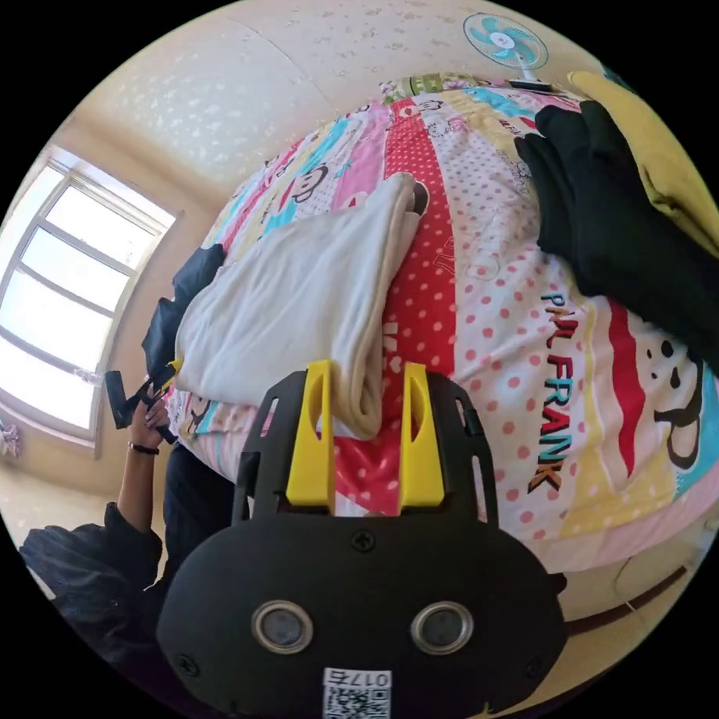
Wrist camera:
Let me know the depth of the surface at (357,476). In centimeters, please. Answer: 18.7 cm.
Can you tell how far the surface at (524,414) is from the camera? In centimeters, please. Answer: 13.9 cm.
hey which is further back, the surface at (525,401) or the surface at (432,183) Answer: The surface at (432,183).
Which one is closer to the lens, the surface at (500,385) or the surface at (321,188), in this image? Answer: The surface at (500,385).
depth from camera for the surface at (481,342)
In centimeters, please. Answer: 17.3 cm.
